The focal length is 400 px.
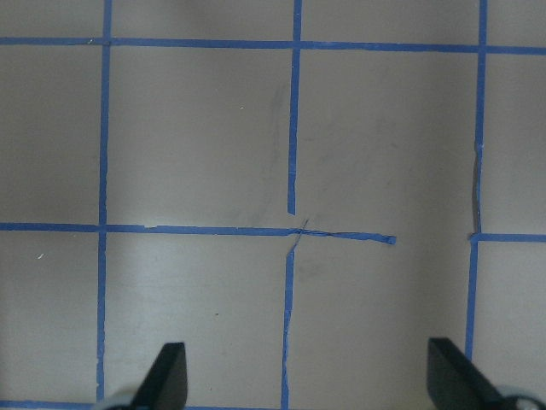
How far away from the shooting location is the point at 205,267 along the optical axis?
0.517m

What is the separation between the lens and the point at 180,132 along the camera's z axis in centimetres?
51.0

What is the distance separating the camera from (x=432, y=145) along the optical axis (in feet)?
1.671

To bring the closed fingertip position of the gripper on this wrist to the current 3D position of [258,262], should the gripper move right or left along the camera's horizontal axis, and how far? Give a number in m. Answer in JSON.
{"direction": "left", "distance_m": 0.032}

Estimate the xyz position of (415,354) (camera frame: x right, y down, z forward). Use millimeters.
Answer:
(187, 196, 521)

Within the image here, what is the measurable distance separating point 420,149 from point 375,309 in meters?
0.215

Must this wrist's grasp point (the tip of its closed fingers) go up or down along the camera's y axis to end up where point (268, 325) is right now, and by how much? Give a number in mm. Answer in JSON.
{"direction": "down", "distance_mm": 98}

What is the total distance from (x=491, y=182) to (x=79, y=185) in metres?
0.533

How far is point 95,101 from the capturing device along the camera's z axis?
20.01 inches

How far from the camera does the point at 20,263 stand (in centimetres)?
51.8

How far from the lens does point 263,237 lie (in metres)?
0.515

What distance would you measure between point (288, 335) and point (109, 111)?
1.220ft

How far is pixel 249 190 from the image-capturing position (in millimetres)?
513

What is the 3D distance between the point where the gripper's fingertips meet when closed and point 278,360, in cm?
39.0

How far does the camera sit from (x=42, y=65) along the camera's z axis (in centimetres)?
50.7

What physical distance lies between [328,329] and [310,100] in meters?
0.298

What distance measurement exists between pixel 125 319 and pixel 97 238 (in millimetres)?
113

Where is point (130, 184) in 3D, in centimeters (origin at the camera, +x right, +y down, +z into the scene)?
(-18.6, -2.9, 51.3)

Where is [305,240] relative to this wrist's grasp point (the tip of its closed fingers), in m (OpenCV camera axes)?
(0.029, -0.013, 0.355)

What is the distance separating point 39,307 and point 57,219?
120 mm

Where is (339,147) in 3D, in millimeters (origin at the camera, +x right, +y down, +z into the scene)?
(84, -76, 510)

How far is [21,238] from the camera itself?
0.516 metres
